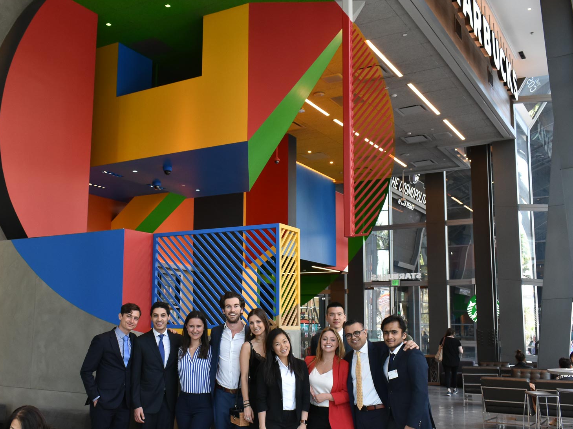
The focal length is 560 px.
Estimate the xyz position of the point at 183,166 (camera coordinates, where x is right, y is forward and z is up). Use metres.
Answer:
(-1.73, 9.39, 0.80)

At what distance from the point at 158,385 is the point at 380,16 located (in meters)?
6.49

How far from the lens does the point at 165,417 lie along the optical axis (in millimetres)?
4439

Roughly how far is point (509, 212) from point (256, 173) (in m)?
7.74

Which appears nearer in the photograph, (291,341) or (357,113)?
(291,341)

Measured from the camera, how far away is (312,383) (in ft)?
13.3

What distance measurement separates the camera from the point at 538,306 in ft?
47.7

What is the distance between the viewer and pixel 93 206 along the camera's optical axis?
38.3 ft

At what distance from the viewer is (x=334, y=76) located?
34.0 feet

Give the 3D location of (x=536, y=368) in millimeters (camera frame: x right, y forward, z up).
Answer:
(4876, 10919, -2997)

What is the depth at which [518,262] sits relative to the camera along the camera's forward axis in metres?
13.8

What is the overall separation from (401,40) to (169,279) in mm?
5521

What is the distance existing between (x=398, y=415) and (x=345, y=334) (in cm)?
74

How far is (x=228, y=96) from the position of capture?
330 inches

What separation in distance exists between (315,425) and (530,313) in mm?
11912

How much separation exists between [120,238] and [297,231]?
208 cm

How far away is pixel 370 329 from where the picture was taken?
1919cm

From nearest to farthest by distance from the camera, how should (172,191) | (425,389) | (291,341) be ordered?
1. (425,389)
2. (291,341)
3. (172,191)

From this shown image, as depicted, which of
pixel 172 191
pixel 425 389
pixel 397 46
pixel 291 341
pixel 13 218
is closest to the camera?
pixel 425 389

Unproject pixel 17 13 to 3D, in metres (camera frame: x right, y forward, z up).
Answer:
(-3.84, 8.00, 2.87)

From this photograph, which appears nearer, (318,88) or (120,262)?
(120,262)

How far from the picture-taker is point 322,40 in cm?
812

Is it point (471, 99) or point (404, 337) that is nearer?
point (404, 337)
